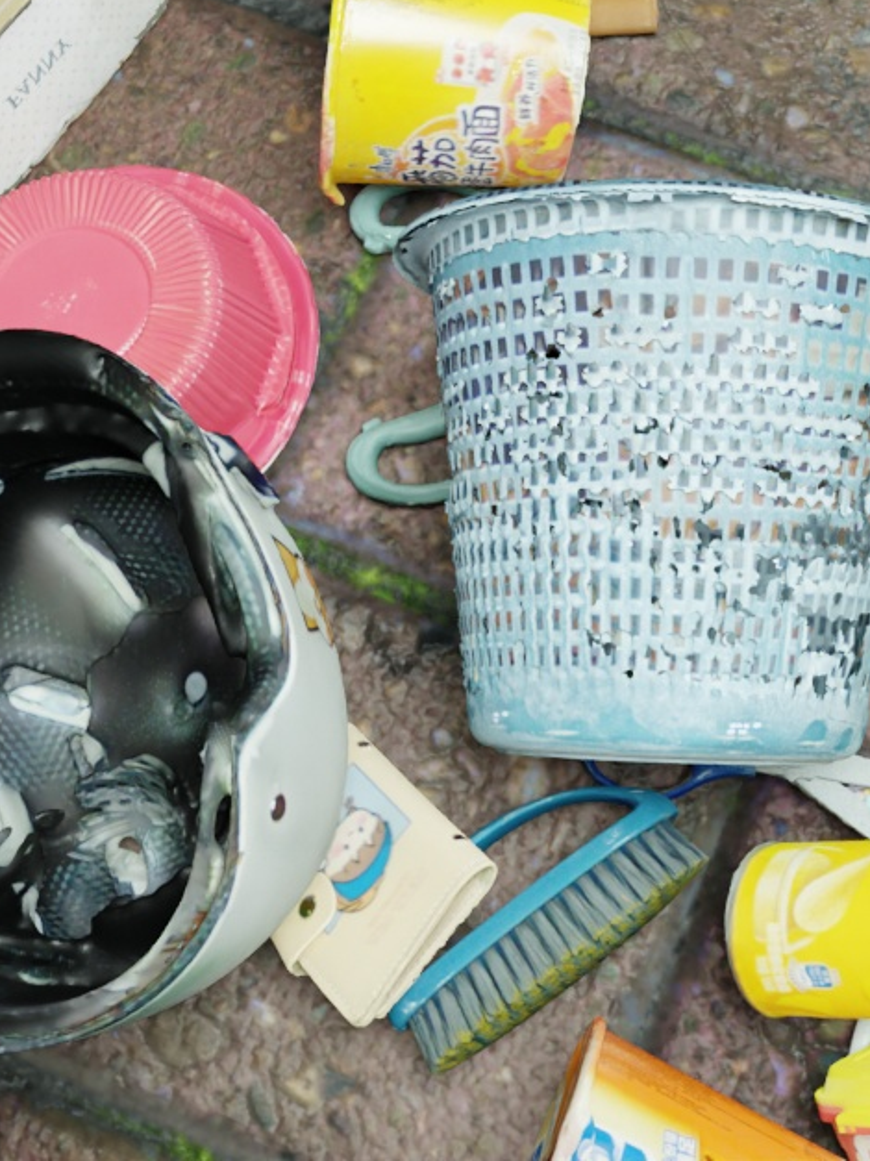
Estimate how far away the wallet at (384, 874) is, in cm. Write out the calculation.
Opposite edges: (427, 797), (285, 968)
True span across the view ≈ 9.1 cm
Apparent span = √((427 - 285)² + (968 - 797)²) = 222 px
Focal length ≈ 1700 px
Distance from the camera = focal length · true span / apparent span = 1700 · 9.1 / 222 = 69.7 cm
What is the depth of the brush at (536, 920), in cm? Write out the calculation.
Opposite edges: (390, 1023), (662, 793)
True span across the view ≈ 14.5 cm
Apparent span = √((662 - 390)² + (1023 - 793)²) = 356 px
Distance from the camera = focal length · true span / apparent span = 1700 · 14.5 / 356 = 69.2 cm
